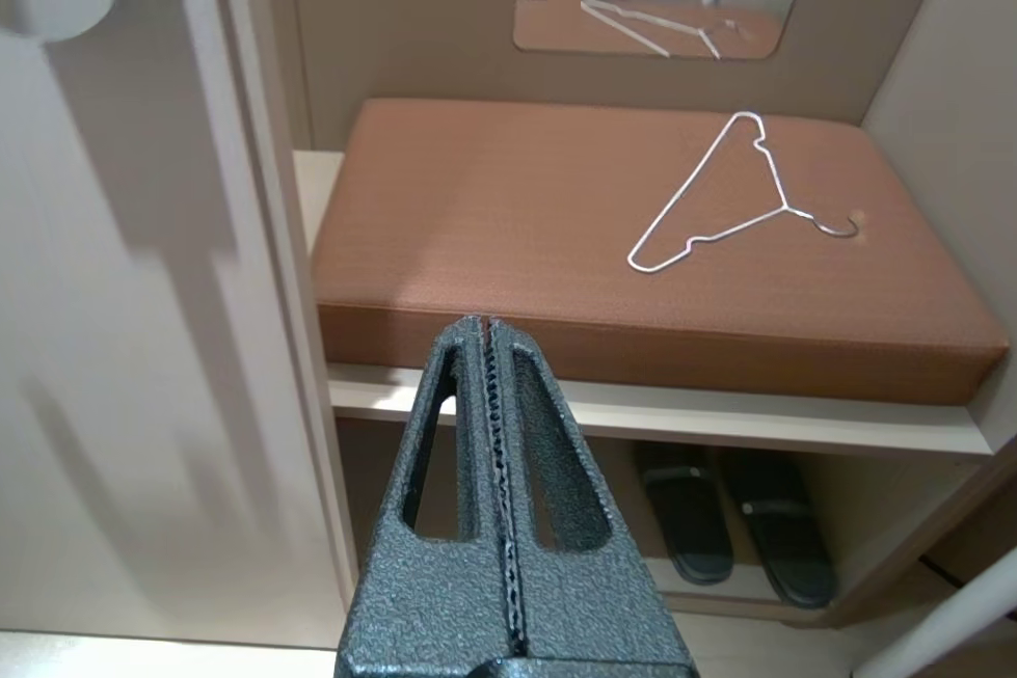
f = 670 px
Input: Please, the length of the rust-brown padded bench cushion?
Output: Somewhere around 677 mm.
